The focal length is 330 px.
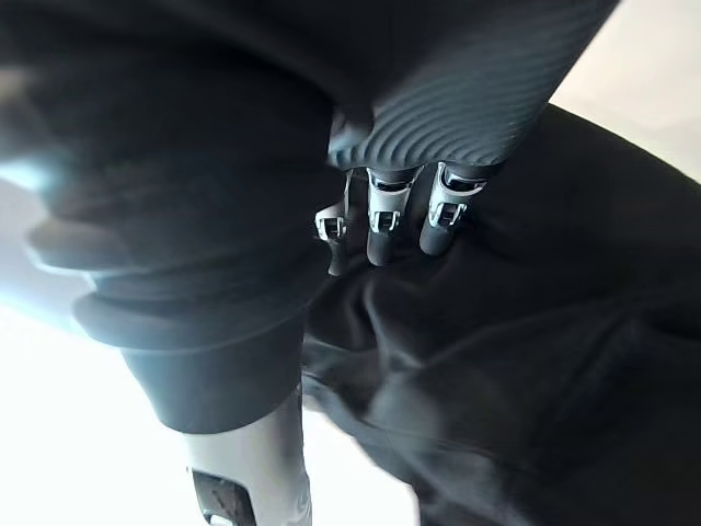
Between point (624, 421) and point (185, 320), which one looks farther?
point (624, 421)

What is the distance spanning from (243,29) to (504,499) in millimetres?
171

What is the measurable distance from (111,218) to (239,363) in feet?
0.122

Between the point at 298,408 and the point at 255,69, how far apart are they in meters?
0.078

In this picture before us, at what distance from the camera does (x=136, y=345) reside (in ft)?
0.205

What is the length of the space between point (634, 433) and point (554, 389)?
33mm

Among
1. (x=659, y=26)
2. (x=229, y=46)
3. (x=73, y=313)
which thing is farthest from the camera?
(x=659, y=26)

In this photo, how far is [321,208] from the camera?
67mm

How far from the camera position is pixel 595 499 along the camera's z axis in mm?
124

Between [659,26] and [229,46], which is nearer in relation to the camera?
[229,46]

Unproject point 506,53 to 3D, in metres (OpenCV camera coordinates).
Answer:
(0.026, -0.035, 0.052)

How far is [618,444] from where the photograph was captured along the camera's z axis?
13.0cm

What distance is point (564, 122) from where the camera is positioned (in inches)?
5.94

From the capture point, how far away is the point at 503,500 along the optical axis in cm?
13.3

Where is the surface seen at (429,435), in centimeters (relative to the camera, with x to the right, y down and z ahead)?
(3.8, 6.9, 14.3)

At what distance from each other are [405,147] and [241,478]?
9.1 centimetres

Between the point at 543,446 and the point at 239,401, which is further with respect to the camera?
the point at 543,446

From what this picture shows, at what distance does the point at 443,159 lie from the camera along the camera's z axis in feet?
0.283

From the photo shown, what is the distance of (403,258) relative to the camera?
15.9 cm

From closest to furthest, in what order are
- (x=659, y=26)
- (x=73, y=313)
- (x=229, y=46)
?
(x=229, y=46) → (x=73, y=313) → (x=659, y=26)

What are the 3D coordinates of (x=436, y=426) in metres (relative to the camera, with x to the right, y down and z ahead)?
(0.040, 0.065, 0.142)

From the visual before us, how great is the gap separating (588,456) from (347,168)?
146 millimetres

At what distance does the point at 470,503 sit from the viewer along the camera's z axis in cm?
14.1
